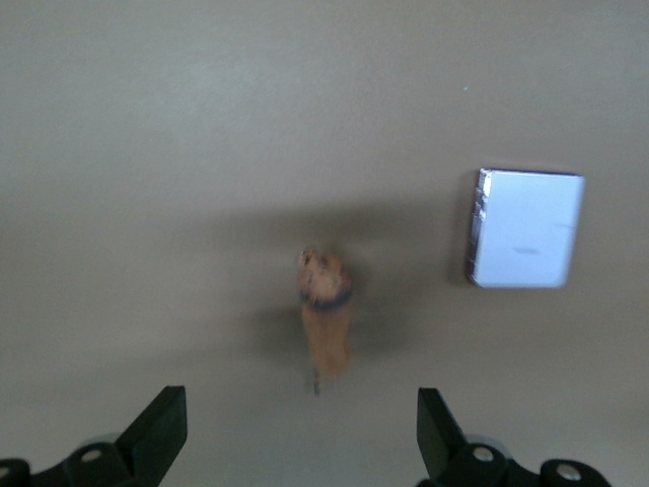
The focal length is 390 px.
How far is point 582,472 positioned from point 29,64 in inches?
12.80

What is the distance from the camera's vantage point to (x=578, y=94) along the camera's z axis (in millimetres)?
267

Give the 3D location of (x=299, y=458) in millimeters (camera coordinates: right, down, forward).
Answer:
(-23, 169, 315)

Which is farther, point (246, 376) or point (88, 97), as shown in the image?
point (246, 376)

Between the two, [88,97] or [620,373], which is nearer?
[88,97]

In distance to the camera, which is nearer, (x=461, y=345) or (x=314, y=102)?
(x=314, y=102)

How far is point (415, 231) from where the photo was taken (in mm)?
280

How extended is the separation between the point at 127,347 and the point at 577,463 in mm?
278

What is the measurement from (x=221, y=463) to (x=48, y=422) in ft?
0.43

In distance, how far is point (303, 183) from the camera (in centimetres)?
26.6

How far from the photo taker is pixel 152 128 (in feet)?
0.82

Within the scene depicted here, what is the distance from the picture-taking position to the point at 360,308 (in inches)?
11.41

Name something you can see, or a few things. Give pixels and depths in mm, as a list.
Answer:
- lion statue [327, 321]: 239 mm
- lavender phone [525, 229]: 272 mm

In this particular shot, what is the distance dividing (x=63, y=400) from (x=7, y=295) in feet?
0.28

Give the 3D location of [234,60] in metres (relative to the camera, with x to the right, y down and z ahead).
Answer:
(-0.058, -0.118, 0.245)

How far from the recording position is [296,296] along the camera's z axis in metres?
0.28

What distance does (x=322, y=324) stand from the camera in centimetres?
24.0

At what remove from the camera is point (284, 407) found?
0.30 meters
